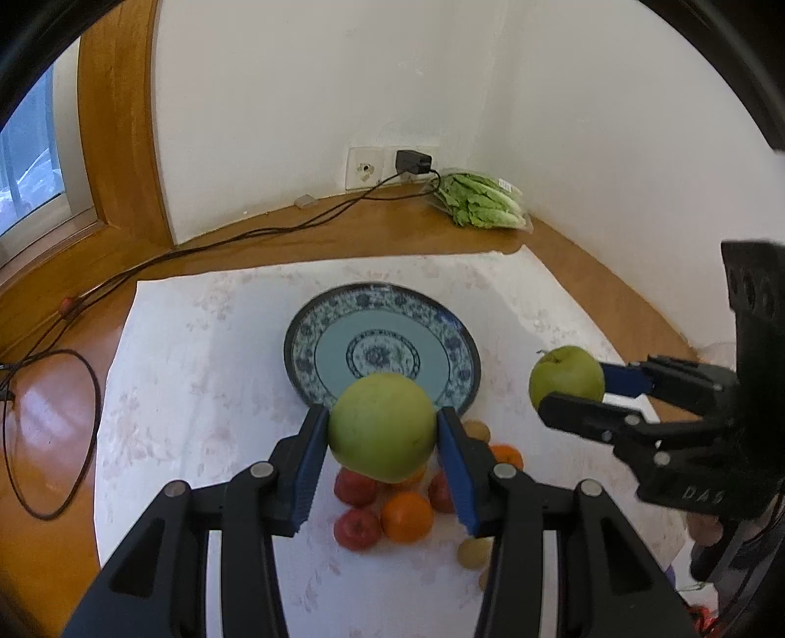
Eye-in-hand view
Query: If they were matching objects, which would take up more pixels in this wrist-camera shot, the black plug located at (413, 161) or the big green apple located at (381, 427)?
(1) the big green apple (2) the black plug
Result: (1) the big green apple
Query: If the only one of the big green apple located at (381, 427) and the black plug located at (413, 161) left unmoved is the one nearest the lens, is the black plug located at (413, 161) left unmoved?
(1) no (2) yes
Result: (1) no
